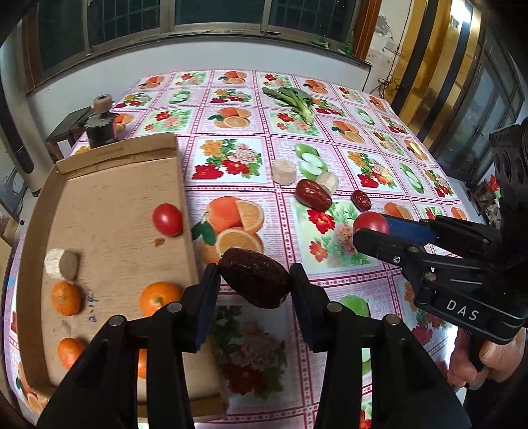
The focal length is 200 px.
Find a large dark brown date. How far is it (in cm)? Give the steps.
Pixel: (310, 194)
Endpoints: (296, 186), (331, 204)
Span in the image = sqrt((331 - 296)**2 + (204 - 186)**2) = 39 px
Actual span ~ 4.6 cm
Distance from the camera = focal length * actual span / span in the image = 200 * 4.6 / 39 = 23.6 cm
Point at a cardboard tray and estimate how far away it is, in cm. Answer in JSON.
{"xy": [98, 200], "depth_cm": 20.2}
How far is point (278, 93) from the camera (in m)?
0.41
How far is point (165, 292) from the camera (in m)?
0.13
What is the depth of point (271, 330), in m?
0.15
